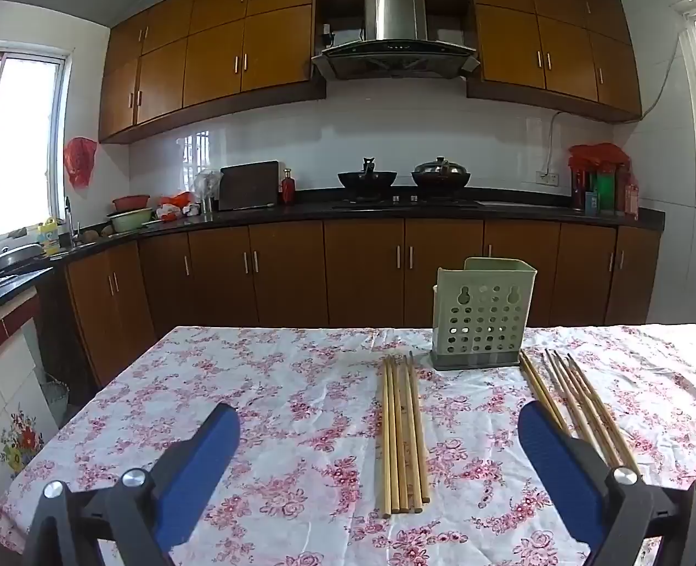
What depth does the camera see the pale green holder at [483, 312] at, in inches?
16.4 in
distance from camera to pixel [345, 109], in inches?
77.5 in
How far is pixel [150, 449] from me, looking through this camera, in inches?
11.6 in
Checking: how far is pixel [330, 161] from my camera right now, in inches?
81.3 in
